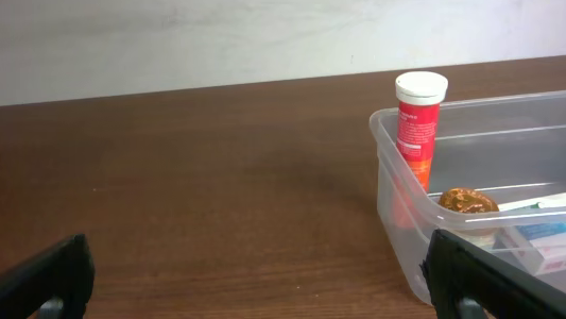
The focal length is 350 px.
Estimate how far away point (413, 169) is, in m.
0.27
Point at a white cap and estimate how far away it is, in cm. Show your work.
Location: (421, 85)
Edges: (396, 88), (446, 88)
Size in pixels = 446 - 396 = 50 px
Physical size ≈ 3.3 cm
Distance from the camera = focal length * physical size / size in pixels = 350 * 3.3 / 50 = 23.1 cm
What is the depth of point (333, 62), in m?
0.61
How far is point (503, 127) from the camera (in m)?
0.31
